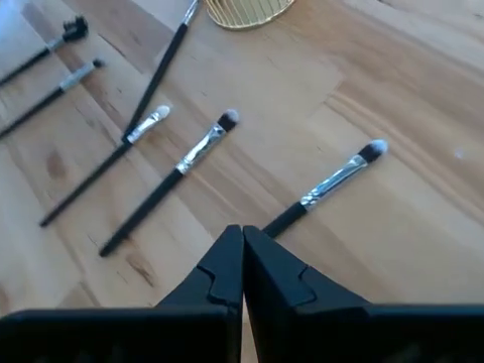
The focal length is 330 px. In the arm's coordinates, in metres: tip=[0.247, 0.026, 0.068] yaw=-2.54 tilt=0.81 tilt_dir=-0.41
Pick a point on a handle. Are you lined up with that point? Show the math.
Handle: at (166, 185)
Going straight down, the gripper lands at: (307, 255)
Offset right in the image ≈ -0.089 m
Offset up in the image ≈ 0.050 m
Image right, in the arm's axes = (cos(yaw), sin(yaw)) = (cos(-2.54), sin(-2.54)) = (-0.824, -0.566)
Image up, in the arm's axes = (-sin(yaw), cos(yaw)) = (0.566, -0.824)
Move = offset right × image right + offset up × image up = -0.089 × (-0.824, -0.566) + 0.050 × (0.566, -0.824) = (0.102, 0.009) m
Goal = tip + move = (0.247, 0.026) + (0.102, 0.009) = (0.349, 0.035) m
Length of the move = √(0.102² + 0.009²) = 0.102 m
Lined up (within 0.02 m)? 0.102 ≥ 0.02, so no
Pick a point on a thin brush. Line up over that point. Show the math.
Thin brush: at (223, 126)
Going straight down, the gripper lands at: (307, 255)
Offset right in the image ≈ -0.048 m
Offset up in the image ≈ 0.086 m
Image right, in the arm's axes = (cos(yaw), sin(yaw)) = (cos(-2.54), sin(-2.54)) = (-0.824, -0.566)
Image up, in the arm's axes = (-sin(yaw), cos(yaw)) = (0.566, -0.824)
Move = offset right × image right + offset up × image up = -0.048 × (-0.824, -0.566) + 0.086 × (0.566, -0.824) = (0.088, -0.044) m
Goal = tip + move = (0.247, 0.026) + (0.088, -0.044) = (0.335, -0.018) m
Length of the move = √(0.088² + (-0.044)²) = 0.098 m
Lined up before moving (within 0.02 m)? 0.098 ≥ 0.02, so no
